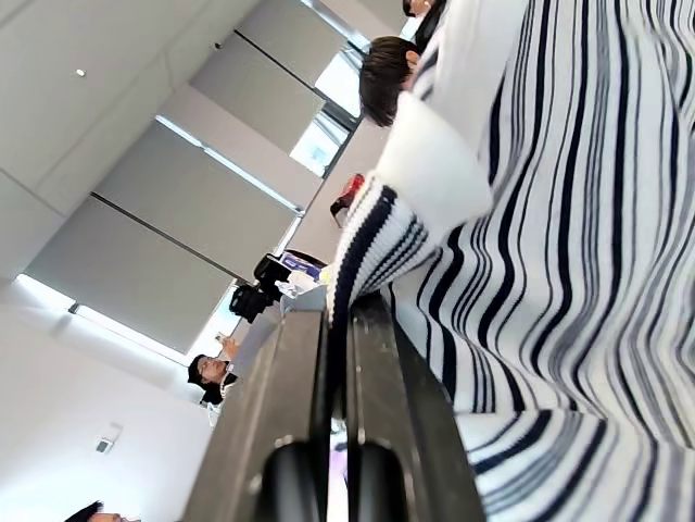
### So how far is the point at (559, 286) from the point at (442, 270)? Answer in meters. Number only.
0.044

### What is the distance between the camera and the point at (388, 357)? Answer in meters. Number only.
0.065

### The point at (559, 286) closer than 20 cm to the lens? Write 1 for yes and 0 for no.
1

